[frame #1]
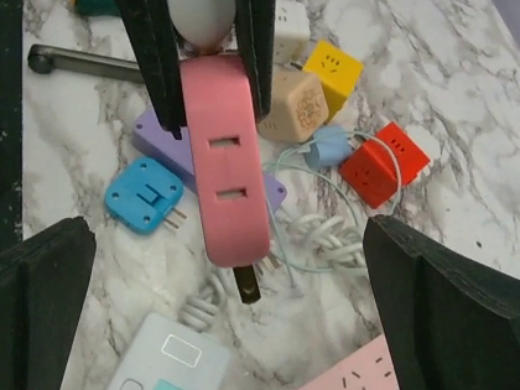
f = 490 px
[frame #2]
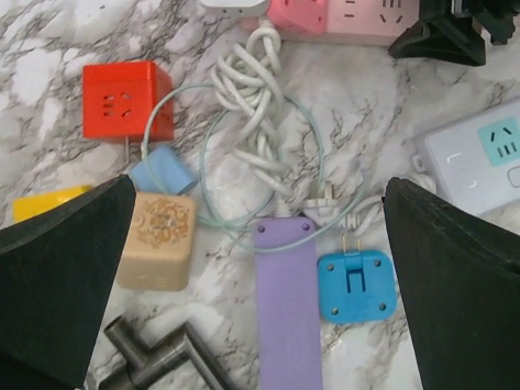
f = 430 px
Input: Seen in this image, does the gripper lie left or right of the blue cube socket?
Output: left
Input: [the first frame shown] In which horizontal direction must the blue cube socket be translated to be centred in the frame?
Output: right
